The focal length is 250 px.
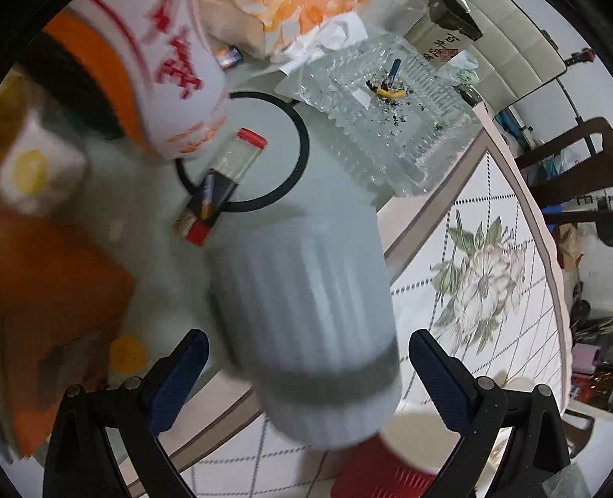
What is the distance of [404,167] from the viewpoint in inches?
7.19

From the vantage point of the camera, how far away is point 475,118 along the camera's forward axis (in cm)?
17.9

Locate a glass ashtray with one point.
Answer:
[390, 120]

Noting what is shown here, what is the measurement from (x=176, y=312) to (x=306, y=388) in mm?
114

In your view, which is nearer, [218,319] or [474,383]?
[474,383]

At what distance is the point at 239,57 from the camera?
0.520 feet

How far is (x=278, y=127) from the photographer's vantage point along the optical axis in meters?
0.171

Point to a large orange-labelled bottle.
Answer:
(146,68)

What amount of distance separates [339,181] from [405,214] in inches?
2.34

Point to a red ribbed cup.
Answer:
(382, 472)

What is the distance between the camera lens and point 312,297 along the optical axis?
3.58 inches

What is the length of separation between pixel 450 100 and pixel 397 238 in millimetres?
159

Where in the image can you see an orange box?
(46, 292)

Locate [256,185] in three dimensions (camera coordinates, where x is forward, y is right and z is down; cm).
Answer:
(16.7, -3.5, -4.5)

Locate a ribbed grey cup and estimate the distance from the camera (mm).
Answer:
(310, 320), 92 mm

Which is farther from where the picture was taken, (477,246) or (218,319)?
(477,246)

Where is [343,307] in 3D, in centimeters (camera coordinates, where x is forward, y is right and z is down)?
(9.1, 1.4, 2.2)

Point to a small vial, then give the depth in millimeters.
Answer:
(234,160), 157 millimeters

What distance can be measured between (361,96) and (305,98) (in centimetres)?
4.6

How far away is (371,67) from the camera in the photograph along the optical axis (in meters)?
0.165

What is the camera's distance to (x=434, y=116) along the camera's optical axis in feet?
0.599

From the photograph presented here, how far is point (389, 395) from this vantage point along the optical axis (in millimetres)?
99

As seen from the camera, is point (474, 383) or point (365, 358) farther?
point (365, 358)
